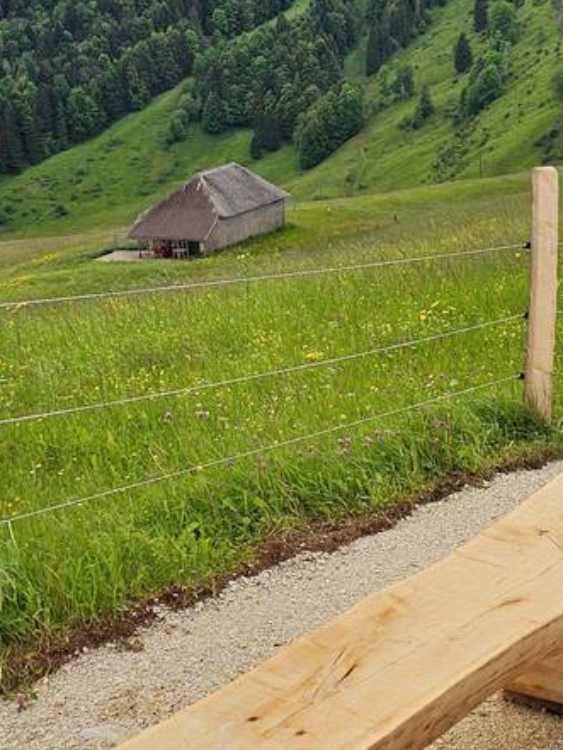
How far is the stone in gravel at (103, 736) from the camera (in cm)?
438.7
